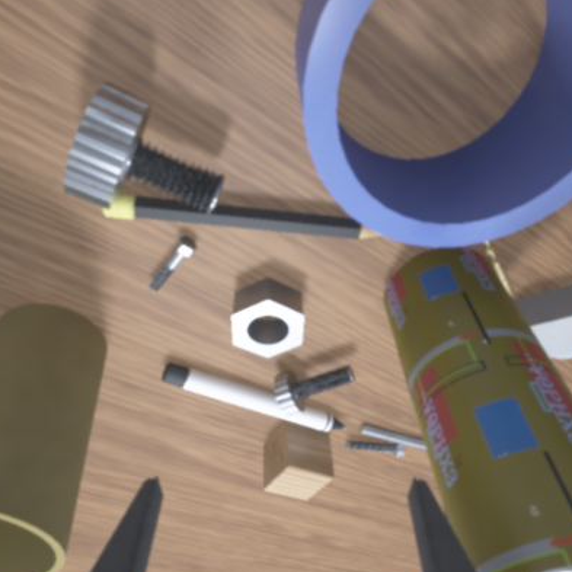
Checking: how far is the bolt at pixel (111, 150) from my camera right now? (in m) Format: JSON
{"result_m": 0.134}
Pick the nearer of the can at pixel (523, 462) and the pencil at pixel (237, 217). Format: JSON
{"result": "can"}
Is the nut at pixel (268, 331) or the surface at (169, 83) the nearer one? Format: JSON
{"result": "surface at (169, 83)"}
In this image, which is closer: the surface at (486, 63) or the surface at (38, 176)? Format: JSON
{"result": "surface at (486, 63)"}
Estimate depth: the surface at (280, 258). (in m) Format: JSON
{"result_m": 0.205}
Hey, which is nearer the camera, the surface at (478, 2) or the surface at (398, 558)? Format: JSON
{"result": "surface at (478, 2)"}
